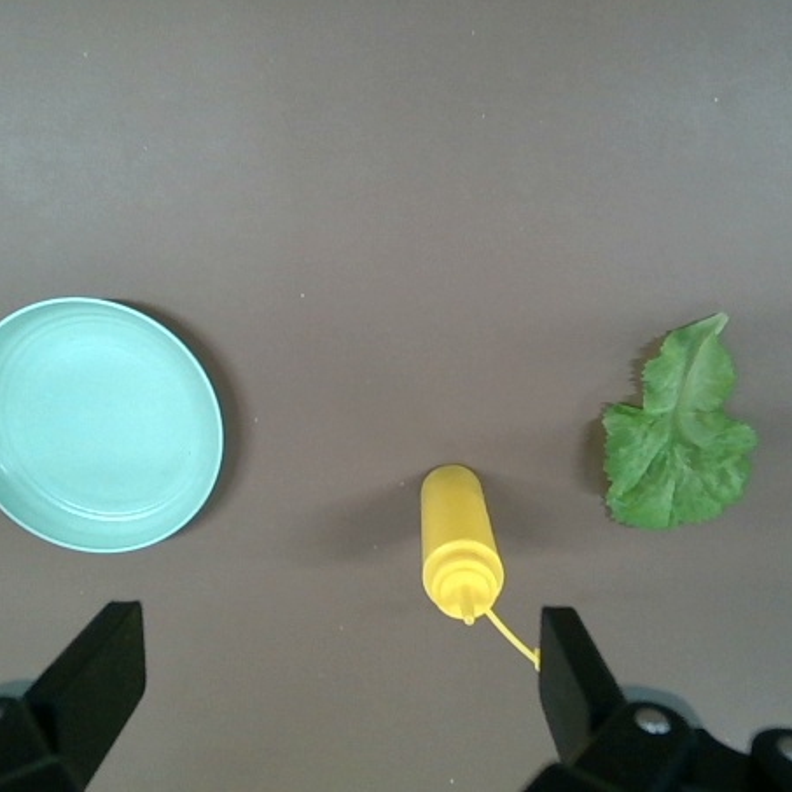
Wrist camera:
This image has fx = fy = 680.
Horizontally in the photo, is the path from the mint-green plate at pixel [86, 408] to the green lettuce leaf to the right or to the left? Right
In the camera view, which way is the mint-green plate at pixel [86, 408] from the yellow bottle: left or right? Left
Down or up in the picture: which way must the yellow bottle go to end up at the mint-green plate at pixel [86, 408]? Up
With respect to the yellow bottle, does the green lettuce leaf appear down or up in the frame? Up
